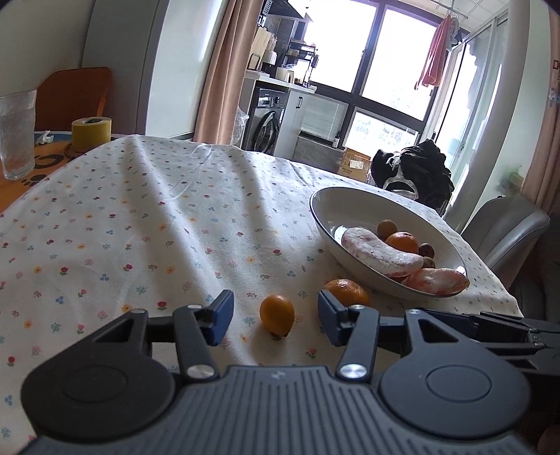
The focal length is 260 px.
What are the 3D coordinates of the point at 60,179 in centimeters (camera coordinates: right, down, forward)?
(-27.3, -6.8, 23.9)

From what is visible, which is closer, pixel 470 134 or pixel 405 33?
pixel 470 134

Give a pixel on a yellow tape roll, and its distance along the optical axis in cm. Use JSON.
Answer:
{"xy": [92, 133], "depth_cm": 33.8}

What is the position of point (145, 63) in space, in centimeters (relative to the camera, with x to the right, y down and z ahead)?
(-46.6, -60.1, 68.9)

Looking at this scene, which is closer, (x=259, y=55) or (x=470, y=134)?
(x=470, y=134)

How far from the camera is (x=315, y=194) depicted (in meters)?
0.293

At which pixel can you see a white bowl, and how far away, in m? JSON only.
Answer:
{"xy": [354, 207], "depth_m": 0.340}

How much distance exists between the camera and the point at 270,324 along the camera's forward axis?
0.166 meters

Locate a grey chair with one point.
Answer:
[504,231]

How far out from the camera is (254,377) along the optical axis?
0.187 ft

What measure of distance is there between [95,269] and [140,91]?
0.862 meters

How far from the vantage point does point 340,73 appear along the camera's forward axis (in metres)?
2.369

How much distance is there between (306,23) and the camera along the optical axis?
215.9 centimetres

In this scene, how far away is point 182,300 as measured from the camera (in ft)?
0.559

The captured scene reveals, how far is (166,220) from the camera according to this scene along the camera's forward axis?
8.88 inches

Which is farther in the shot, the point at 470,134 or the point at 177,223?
the point at 470,134

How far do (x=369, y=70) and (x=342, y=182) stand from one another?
2472 millimetres

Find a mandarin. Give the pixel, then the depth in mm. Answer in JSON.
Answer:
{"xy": [348, 291], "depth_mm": 177}

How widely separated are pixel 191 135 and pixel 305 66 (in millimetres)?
1919

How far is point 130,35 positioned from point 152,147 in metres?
0.713

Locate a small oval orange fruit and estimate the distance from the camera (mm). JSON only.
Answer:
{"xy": [277, 314], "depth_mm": 165}

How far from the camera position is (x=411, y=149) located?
114.4cm
